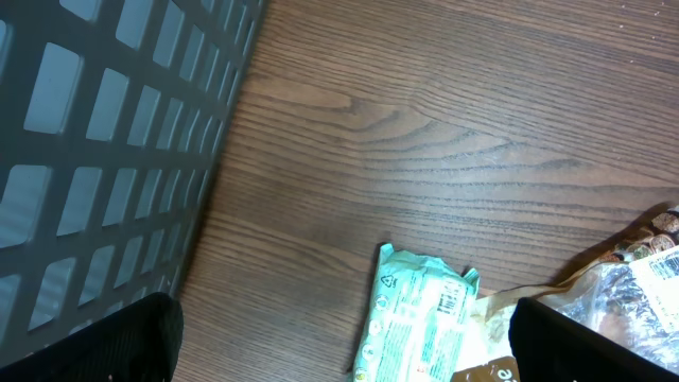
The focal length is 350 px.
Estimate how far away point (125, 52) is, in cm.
14.2
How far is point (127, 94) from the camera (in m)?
0.152
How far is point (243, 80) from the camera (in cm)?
28.2
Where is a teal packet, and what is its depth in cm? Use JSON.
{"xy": [422, 298], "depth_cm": 25.7}
